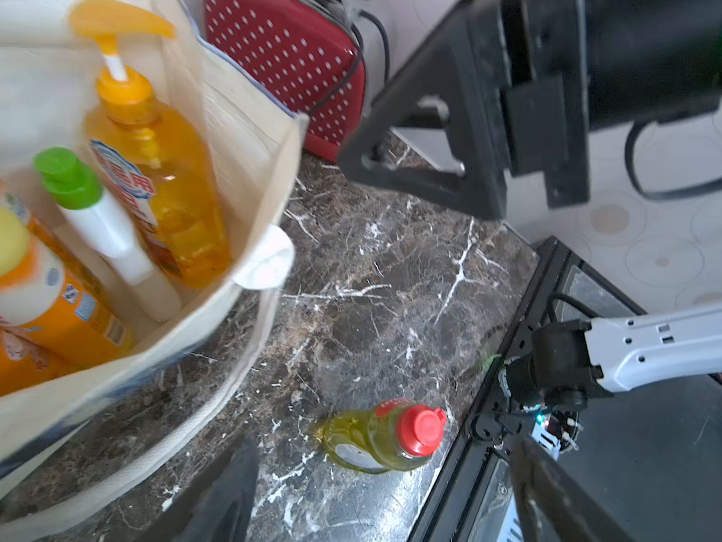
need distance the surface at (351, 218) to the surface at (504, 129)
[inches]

16.7 in

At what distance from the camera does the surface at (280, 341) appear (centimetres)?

40.7 cm

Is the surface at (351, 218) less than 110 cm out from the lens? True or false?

true

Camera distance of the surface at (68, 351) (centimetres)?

29.1 cm

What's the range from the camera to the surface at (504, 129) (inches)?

4.0 in

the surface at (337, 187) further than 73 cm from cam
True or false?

false

